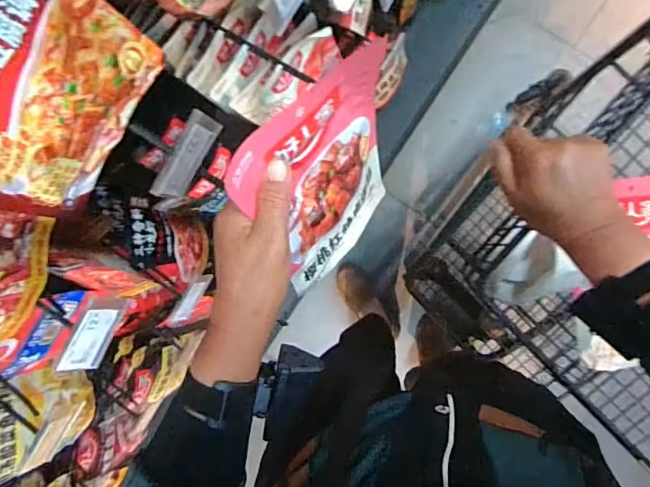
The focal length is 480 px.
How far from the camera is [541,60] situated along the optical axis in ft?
4.12

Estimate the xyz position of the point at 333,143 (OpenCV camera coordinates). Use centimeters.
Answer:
(0.7, -8.5, 40.3)

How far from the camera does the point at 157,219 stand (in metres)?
0.78

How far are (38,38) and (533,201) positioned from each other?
1.322ft

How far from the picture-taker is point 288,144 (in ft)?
1.16

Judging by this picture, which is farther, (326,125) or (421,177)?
(421,177)

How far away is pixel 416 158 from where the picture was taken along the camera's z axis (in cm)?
131.3

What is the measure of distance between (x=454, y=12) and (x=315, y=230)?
94.2 centimetres

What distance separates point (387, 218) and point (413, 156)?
0.604 feet

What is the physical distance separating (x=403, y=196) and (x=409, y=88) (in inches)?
11.61

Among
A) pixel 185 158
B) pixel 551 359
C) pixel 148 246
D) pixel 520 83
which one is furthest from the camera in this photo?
pixel 520 83

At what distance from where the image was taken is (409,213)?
133.3cm

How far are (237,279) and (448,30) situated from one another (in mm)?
1040

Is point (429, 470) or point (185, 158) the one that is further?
point (185, 158)

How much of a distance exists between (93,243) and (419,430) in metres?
0.53

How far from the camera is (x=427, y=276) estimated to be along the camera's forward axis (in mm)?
1181

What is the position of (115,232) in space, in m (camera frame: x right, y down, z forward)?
(-0.337, -0.017, 0.764)

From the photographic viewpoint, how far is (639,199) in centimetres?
62.1

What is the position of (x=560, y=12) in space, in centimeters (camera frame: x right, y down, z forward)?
(62.9, -62.0, 127.3)

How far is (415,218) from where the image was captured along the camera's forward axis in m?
1.33

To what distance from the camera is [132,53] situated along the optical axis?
365mm

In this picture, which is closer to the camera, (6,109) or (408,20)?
(6,109)

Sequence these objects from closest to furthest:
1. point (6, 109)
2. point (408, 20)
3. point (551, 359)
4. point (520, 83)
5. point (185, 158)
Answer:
point (6, 109), point (185, 158), point (551, 359), point (408, 20), point (520, 83)
